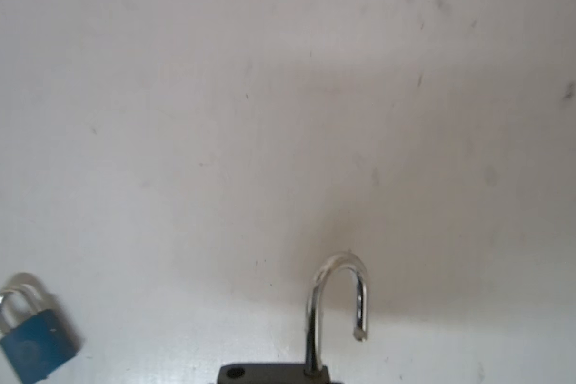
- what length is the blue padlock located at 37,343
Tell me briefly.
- That's around 0.045 m.
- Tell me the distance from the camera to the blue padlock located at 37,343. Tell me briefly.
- Around 0.140 m.
